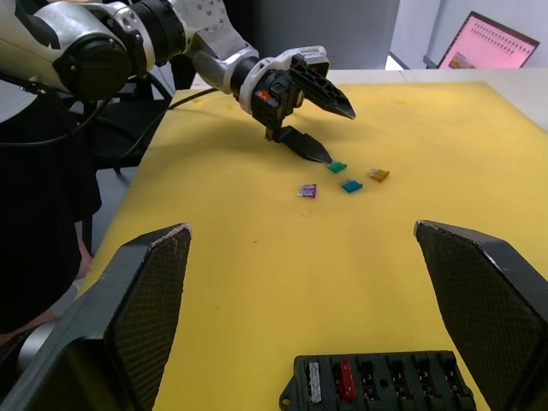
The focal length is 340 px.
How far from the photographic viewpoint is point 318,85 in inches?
14.11

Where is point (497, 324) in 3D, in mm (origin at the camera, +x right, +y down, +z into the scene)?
(46, 25, 68)

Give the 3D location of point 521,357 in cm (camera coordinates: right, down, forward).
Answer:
(4.6, 2.8, 6.2)

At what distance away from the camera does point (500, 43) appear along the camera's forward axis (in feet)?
3.34

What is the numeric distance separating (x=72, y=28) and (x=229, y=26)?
171 mm

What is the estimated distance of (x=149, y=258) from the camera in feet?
0.24

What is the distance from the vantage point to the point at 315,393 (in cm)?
18.4

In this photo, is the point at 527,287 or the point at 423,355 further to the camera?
the point at 423,355

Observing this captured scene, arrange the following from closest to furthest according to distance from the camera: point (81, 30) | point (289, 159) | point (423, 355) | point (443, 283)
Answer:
point (443, 283)
point (423, 355)
point (81, 30)
point (289, 159)

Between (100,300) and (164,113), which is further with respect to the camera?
(164,113)

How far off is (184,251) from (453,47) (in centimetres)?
139.4

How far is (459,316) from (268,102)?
0.33 meters

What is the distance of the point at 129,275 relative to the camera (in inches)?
2.63

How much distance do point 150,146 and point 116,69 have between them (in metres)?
0.13

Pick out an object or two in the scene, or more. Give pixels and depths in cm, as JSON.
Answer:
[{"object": "red fuse", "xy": [344, 377], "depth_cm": 18.8}, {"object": "pale fuse", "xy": [313, 383], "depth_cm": 18.8}]

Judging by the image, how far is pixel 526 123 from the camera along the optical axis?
496mm

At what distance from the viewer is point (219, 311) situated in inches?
10.09

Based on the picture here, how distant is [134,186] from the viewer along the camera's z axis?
378 millimetres
